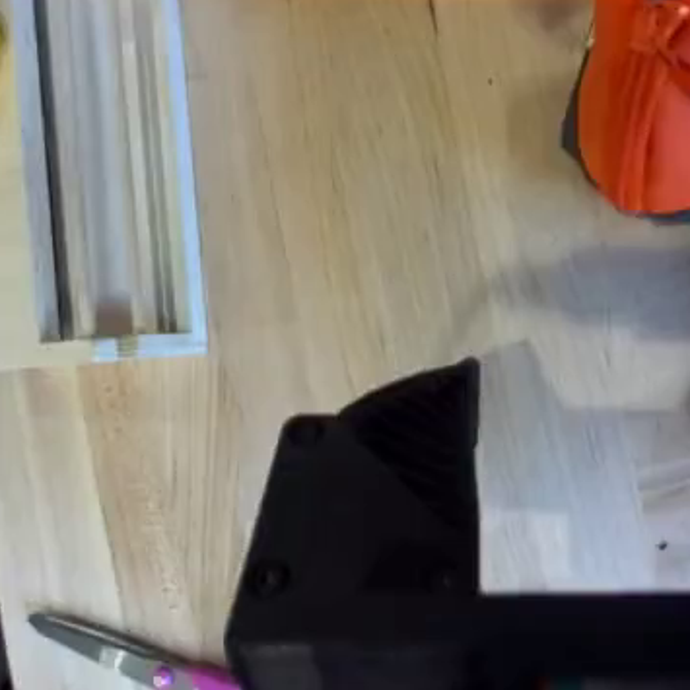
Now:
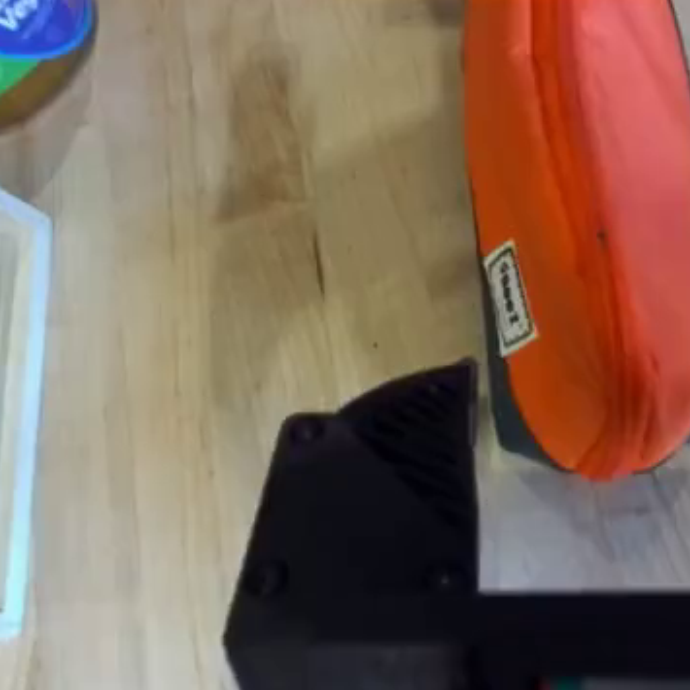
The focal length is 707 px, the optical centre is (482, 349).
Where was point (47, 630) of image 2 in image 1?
[227, 348]
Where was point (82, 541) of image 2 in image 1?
[244, 275]
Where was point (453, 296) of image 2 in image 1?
[567, 25]
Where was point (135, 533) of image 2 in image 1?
[285, 268]
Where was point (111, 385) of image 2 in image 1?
[250, 135]
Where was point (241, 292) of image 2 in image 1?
[357, 33]
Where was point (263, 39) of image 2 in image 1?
out of view
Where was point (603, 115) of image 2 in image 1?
out of view
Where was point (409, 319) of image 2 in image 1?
[523, 51]
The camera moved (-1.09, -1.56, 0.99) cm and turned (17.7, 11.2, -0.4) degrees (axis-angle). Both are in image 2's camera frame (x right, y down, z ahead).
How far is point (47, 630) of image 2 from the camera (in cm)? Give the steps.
Same point in image 1: (227, 348)
Lens distortion: small
Without the rotation = (227, 348) rotated by (-17.7, -11.2, 0.4) degrees = (36, 583)
Shift in y = 583 - 630 = -47 px
Pixels from centre = 583 - 349 = 234 px
Depth = (focal length * move down - pixels from centre * move ahead) / shift = (707 * (-1.56) - 234 * 0.99) / (-47) = (-1102.92 - 231.66) / (-47) = -1334.58 / (-47) = 28.4 cm
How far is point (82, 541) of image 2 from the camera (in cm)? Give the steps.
Same point in image 1: (244, 275)
Lens distortion: small
Without the rotation = (244, 275) rotated by (-17.7, -11.2, 0.4) degrees = (70, 497)
Shift in y = 497 - 541 = -44 px
Pixels from centre = 497 - 349 = 148 px
Depth = (focal length * move down - pixels from centre * move ahead) / shift = (707 * (-1.56) - 148 * 0.99) / (-44) = (-1102.92 - 146.52) / (-44) = -1249.44 / (-44) = 28.4 cm
